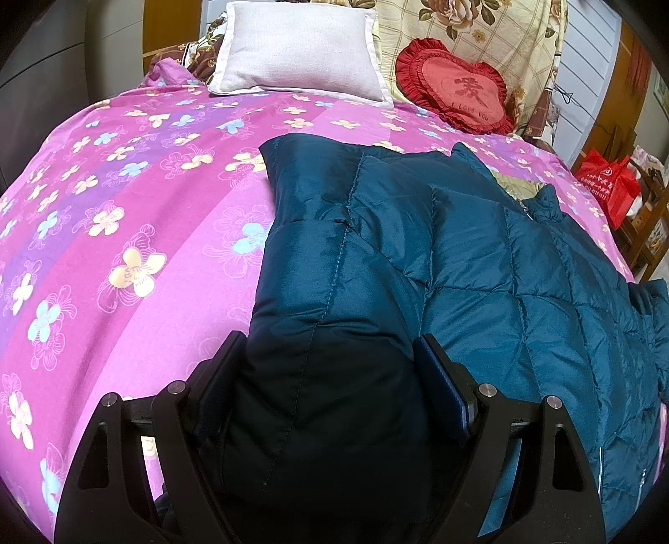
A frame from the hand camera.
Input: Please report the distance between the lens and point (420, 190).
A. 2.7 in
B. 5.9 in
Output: B. 5.9 in
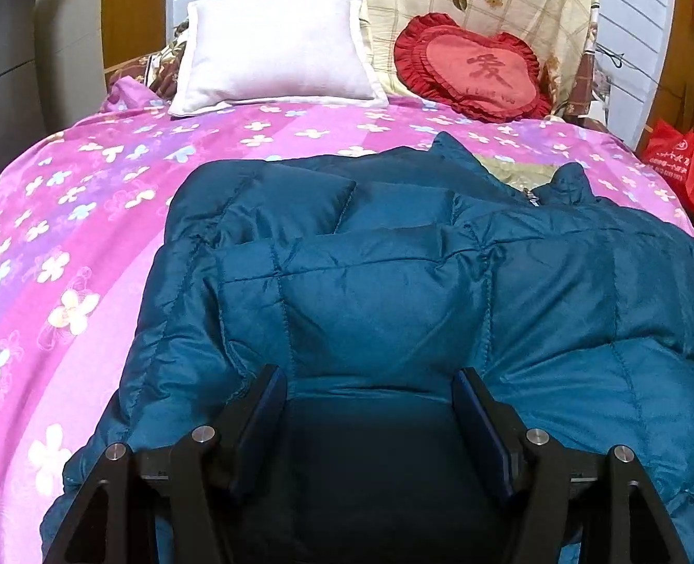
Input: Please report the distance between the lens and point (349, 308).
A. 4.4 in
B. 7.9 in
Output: A. 4.4 in
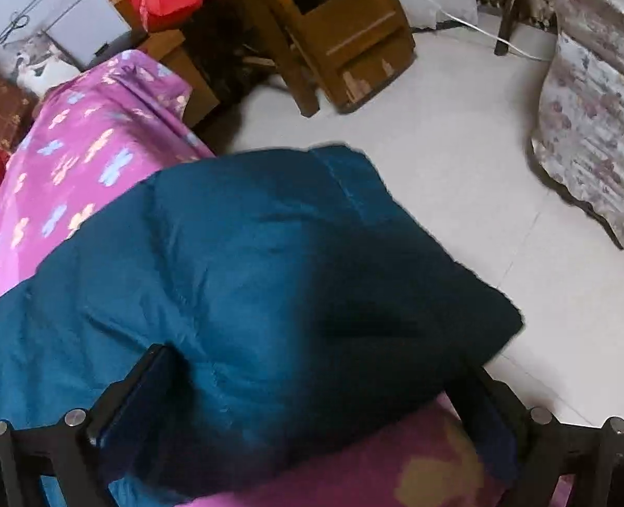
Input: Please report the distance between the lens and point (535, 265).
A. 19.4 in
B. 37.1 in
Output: A. 19.4 in
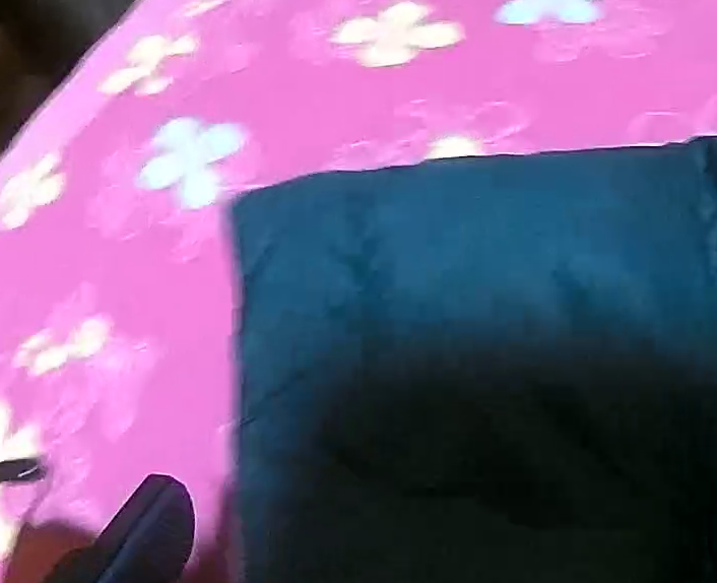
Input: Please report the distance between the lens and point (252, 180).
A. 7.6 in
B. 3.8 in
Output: A. 7.6 in
